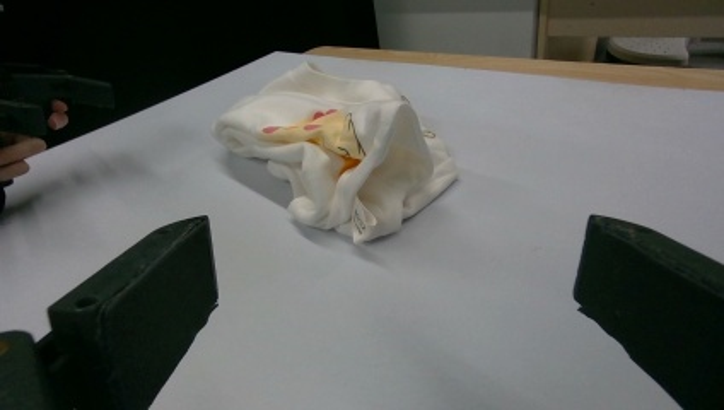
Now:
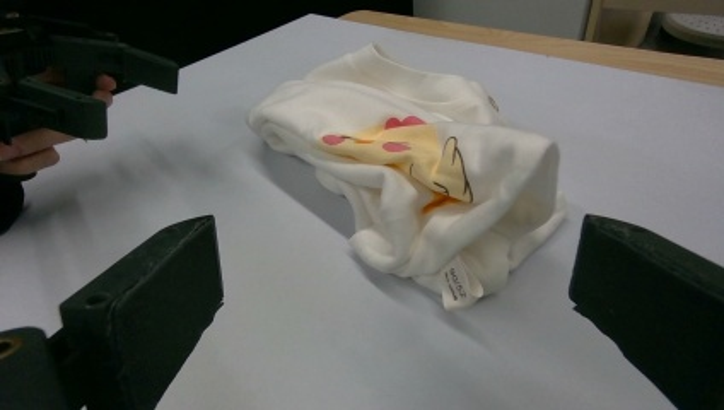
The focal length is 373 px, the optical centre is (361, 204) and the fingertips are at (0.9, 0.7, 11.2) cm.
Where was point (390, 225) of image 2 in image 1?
[309, 184]
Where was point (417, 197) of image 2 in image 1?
[330, 162]
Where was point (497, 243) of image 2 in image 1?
[394, 194]
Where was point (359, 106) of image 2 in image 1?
[294, 106]
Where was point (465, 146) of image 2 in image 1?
[355, 117]
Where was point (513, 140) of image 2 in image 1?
[380, 106]
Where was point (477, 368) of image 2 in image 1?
[377, 281]
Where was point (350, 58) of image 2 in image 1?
[291, 74]
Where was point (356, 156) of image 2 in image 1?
[286, 139]
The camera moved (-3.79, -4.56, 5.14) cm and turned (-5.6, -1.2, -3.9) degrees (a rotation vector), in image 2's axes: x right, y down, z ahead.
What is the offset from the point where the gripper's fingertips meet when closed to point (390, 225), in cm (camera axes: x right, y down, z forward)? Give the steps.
In image 1: (309, 184)
Lens distortion: small
With the camera's turn undone = (309, 184) rotated by (5.6, 1.2, 3.9) degrees = (319, 144)
Disparity in y = 144 - 225 = -81 px
Pixels from centre = 144 - 204 = -60 px
Depth = (focal length * move down - pixels from centre * move ahead) / disparity = (373 * (-4.56) - (-60) * 5.14) / (-81) = (-1700.88 - (-308.4)) / (-81) = -1392.48 / (-81) = 17.2 cm
Right of the camera = (x - centre x) * depth / focal length = (390 - 361) * 17.2 / 373 = 1.3 cm
Down from the camera = (y - centre y) * depth / focal length = (225 - 204) * 17.2 / 373 = 1.0 cm
From the fingertips = (right, down, depth) - fingertips = (1.3, 1.0, 17.2) - (0.9, 0.7, 11.2) = (0.4, 0.3, 6.0) cm
Is that point where the fingertips would close? no
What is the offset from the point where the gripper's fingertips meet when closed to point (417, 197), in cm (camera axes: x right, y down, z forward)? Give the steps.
In image 1: (330, 162)
Lens distortion: small
With the camera's turn undone = (330, 162) rotated by (5.6, 1.2, 3.9) degrees = (342, 123)
Disparity in x = 342 - 417 = -75 px
Pixels from centre = 342 - 361 = -19 px
Depth = (focal length * move right - pixels from centre * move ahead) / disparity = (373 * (-3.79) - (-19) * 5.14) / (-75) = (-1413.67 - (-97.66)) / (-75) = -1316.01 / (-75) = 17.5 cm
Right of the camera = (x - centre x) * depth / focal length = (417 - 361) * 17.5 / 373 = 2.6 cm
Down from the camera = (y - centre y) * depth / focal length = (197 - 204) * 17.5 / 373 = -0.3 cm
From the fingertips = (right, down, depth) - fingertips = (2.6, -0.3, 17.5) - (0.9, 0.7, 11.2) = (1.7, -1.0, 6.3) cm
Is that point where the fingertips would close? no
